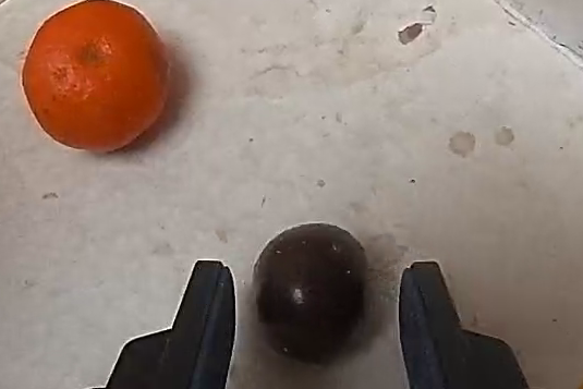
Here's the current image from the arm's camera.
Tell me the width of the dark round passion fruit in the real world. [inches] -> 0.9
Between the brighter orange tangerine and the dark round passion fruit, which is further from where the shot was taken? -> brighter orange tangerine
